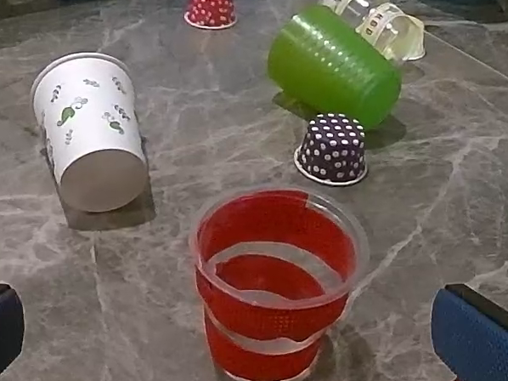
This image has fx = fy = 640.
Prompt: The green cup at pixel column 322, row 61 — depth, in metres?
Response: 0.441 m

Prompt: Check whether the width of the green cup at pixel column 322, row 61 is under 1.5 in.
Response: no

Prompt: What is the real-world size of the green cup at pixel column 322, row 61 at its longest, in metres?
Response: 0.098 m

